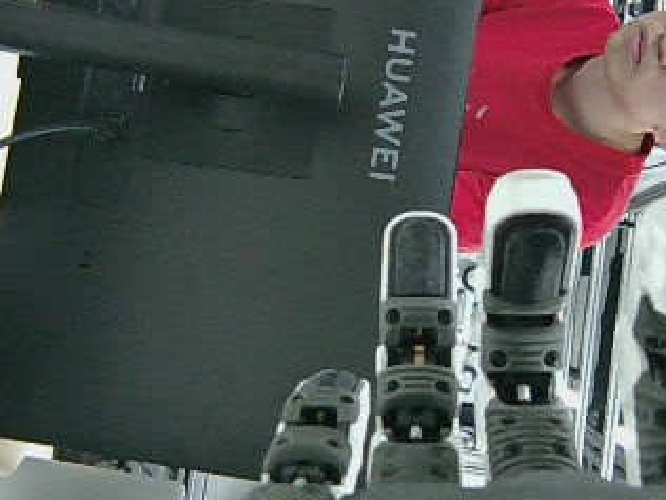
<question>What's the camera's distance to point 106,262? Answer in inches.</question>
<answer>~27.6 inches</answer>
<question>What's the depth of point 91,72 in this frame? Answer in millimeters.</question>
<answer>~714 millimeters</answer>
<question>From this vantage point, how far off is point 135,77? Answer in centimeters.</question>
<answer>~70.6 centimeters</answer>
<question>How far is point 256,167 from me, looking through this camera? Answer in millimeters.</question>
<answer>~682 millimeters</answer>
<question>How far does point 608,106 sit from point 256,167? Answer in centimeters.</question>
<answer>~58.8 centimeters</answer>
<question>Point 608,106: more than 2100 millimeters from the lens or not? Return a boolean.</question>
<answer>False</answer>
